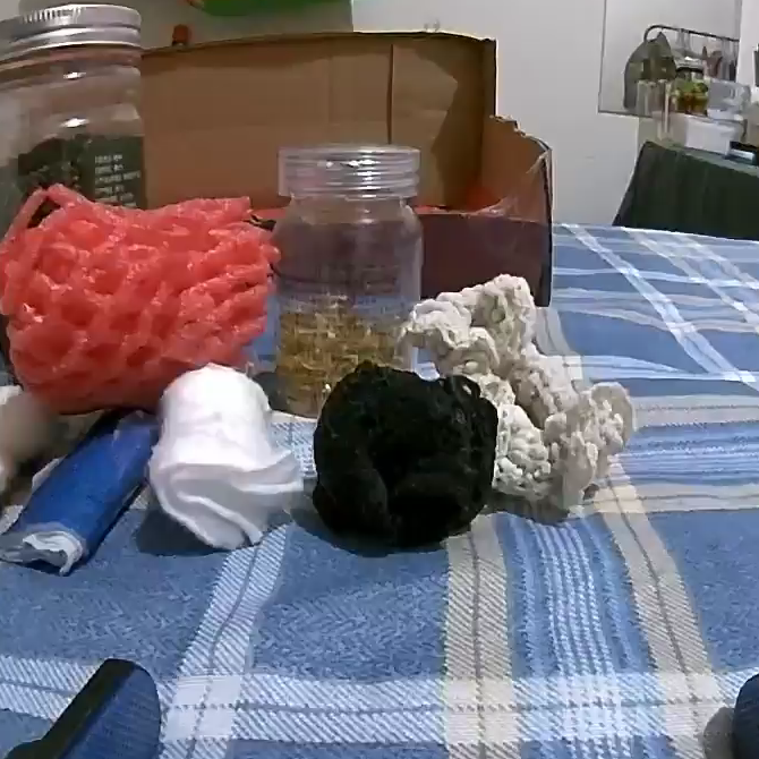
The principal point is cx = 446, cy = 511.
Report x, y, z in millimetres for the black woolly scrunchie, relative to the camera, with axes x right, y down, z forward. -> (-7, -5, 144)
